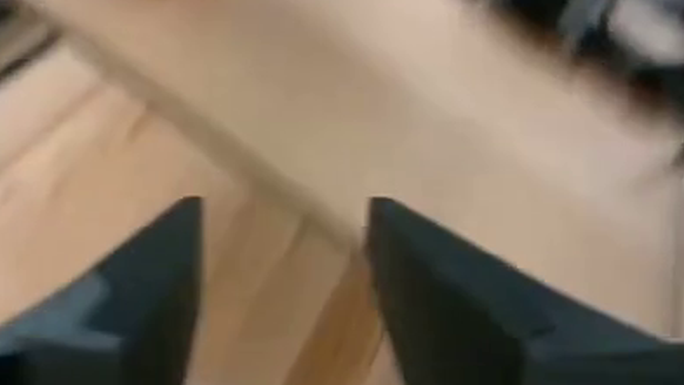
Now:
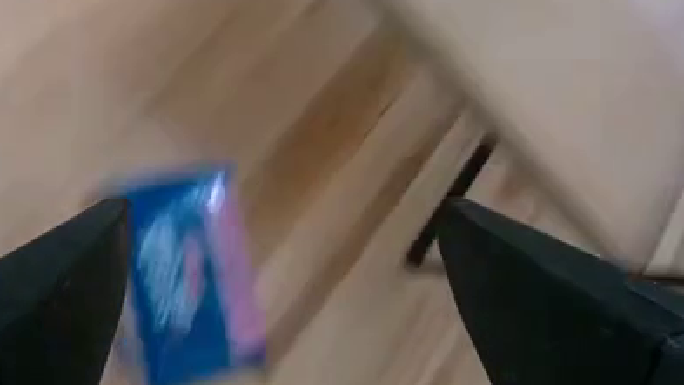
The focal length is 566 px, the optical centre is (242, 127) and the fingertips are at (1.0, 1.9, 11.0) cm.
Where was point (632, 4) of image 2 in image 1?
[561, 194]
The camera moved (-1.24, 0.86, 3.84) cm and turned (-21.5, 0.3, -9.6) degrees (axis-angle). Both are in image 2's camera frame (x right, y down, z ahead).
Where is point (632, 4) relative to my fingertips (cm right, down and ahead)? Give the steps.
Same point in image 1: (561, 194)
Lens distortion: small
With the camera's turn undone = (561, 194) rotated by (21.5, -0.3, 9.6) degrees = (562, 33)
Parallax in x = 562 − 632 = -70 px
Pixels from centre = 562 − 242 = 320 px
Depth = (focal length × move right − pixels from centre × move ahead) / parallax = (566 × (-1.24) − 320 × 3.84) / (-70) = (-701.84 − 1228.8) / (-70) = -1930.64 / (-70) = 27.6 cm
Right of the camera ≈ 19.3 cm
Down from the camera ≈ -6.1 cm
From the fingertips = (right, down, depth) − fingertips = (19.3, -6.1, 27.6) − (1.0, 1.9, 11.0) = (18.3, -8.0, 16.6) cm
Between the fingers? no
